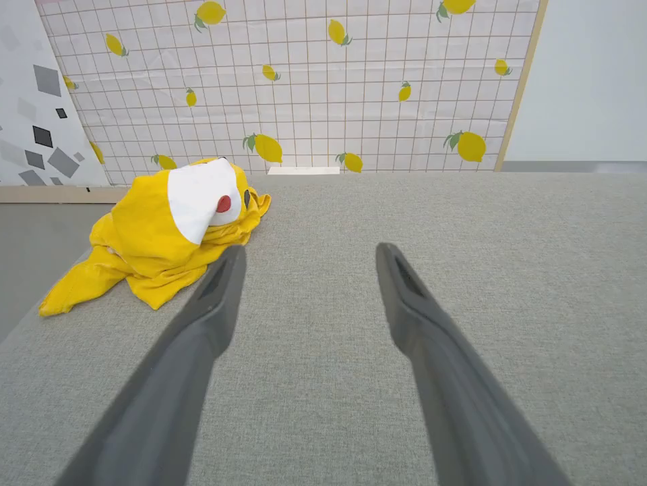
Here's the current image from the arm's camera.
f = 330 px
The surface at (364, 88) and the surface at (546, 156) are 0.711 metres apart.
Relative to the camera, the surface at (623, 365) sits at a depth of 0.233 metres.
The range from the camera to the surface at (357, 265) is 0.311 metres.
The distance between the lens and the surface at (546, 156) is 1.133 metres.
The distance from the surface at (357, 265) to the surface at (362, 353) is 0.089 metres.
